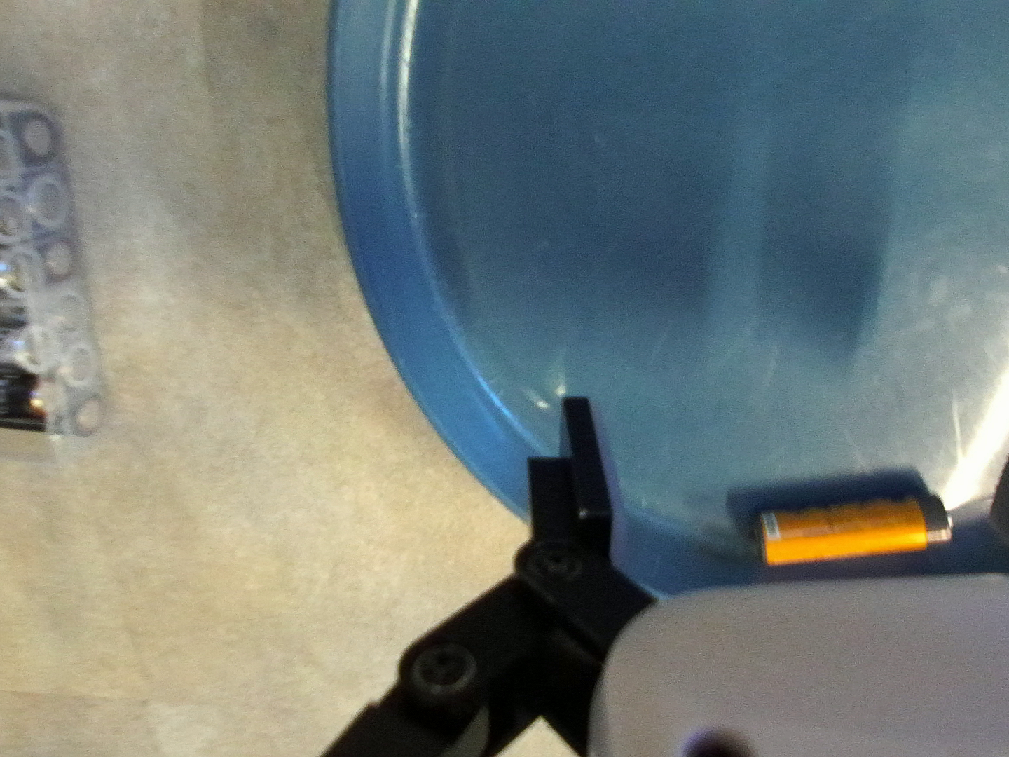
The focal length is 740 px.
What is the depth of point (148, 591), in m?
0.258
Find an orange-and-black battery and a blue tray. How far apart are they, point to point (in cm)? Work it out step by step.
Orange-and-black battery: at (878, 526), depth ≈ 19.9 cm
Blue tray: at (789, 221), depth ≈ 18.0 cm
Difference in the image plane ≈ 8.4 cm
Depth difference = 19.9 − 18.0 = 1.9 cm
Straight-line distance = √(difference in the image plane² + depth difference²) = √(8.4² + 1.9²) = 8.6 cm
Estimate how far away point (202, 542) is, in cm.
24.7
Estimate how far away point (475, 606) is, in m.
0.105
